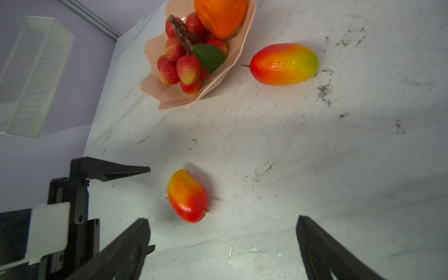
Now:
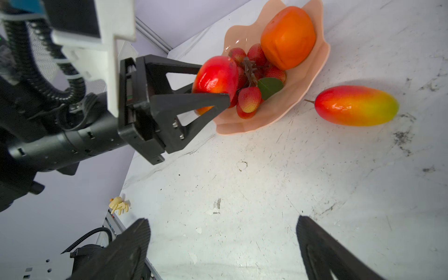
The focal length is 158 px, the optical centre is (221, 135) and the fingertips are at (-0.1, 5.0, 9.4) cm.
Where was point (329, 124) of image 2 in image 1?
[266, 88]
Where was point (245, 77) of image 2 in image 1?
[182, 48]
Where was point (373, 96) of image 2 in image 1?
[295, 49]
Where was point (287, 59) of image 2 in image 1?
[222, 24]
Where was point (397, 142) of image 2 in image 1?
[320, 95]
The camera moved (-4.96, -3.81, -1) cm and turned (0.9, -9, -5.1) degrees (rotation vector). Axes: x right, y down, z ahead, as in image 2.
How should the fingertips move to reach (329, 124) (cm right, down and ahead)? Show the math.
Same point in image 1: (266, 88)
Lens distortion: small
Without the rotation = (266, 88) rotated by (-0.9, 9, 5.1) degrees = (298, 93)
Parallax in x = 298 - 329 = -31 px
Pixels from centre = 298 - 221 = 77 px
Depth = (focal length × move right - pixels from centre × move ahead) / parallax = (158 × (-4.96) - 77 × (-1)) / (-31) = (-783.68 - (-77)) / (-31) = -706.68 / (-31) = 22.8 cm
Right of the camera ≈ 15.7 cm
Down from the camera ≈ -1.4 cm
From the fingertips = (right, down, depth) - fingertips = (15.7, -1.4, 22.8) - (-0.1, 5.0, 9.4) = (15.8, -6.4, 13.4) cm
Between the fingers? no
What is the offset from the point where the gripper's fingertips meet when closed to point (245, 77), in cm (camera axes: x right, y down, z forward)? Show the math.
Same point in image 1: (182, 48)
Lens distortion: small
Without the rotation = (182, 48) rotated by (-0.9, 9, 5.1) degrees = (215, 51)
Parallax in x = 215 - 245 = -30 px
Pixels from centre = 215 - 221 = -6 px
Depth = (focal length × move right - pixels from centre × move ahead) / parallax = (158 × (-4.96) - (-6) × (-1)) / (-30) = (-783.68 - 6) / (-30) = -789.68 / (-30) = 26.3 cm
Right of the camera ≈ 4.1 cm
Down from the camera ≈ -9.0 cm
From the fingertips = (right, down, depth) - fingertips = (4.1, -9.0, 26.3) - (-0.1, 5.0, 9.4) = (4.2, -14.0, 16.9) cm
Between the fingers? no
